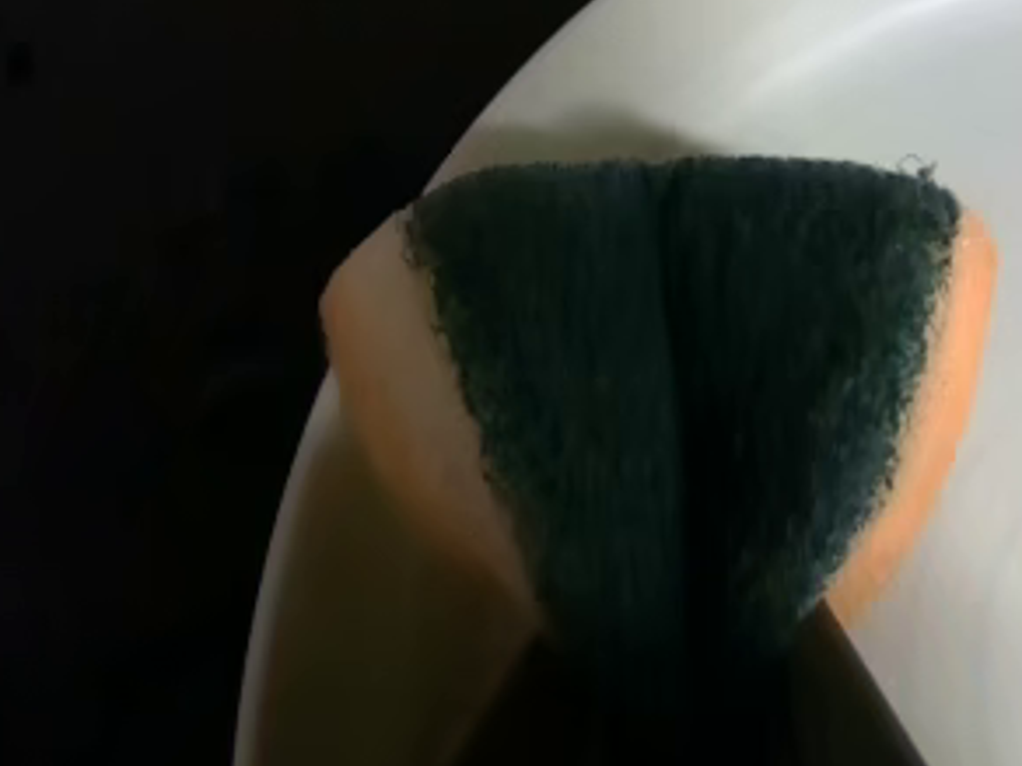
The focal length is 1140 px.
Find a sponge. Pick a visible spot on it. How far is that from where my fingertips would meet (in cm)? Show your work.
Where the fingertips would meet: at (673, 629), depth: about 9.5 cm
Sponge: at (656, 348), depth: about 8.0 cm
Ahead = object depth - fingertip depth = 8.0 - 9.5 = -1.5 cm
Right of the fingertips: about -0.1 cm
Down from the fingertips: about -2.5 cm
Total distance = sqrt(ahead^2 + right^2 + down^2) = sqrt((-1.5)^2 + (-0.1)^2 + (-2.5)^2) = 2.9 cm
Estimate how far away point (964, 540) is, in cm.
11.7
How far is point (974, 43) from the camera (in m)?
0.136
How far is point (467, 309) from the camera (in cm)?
8.1
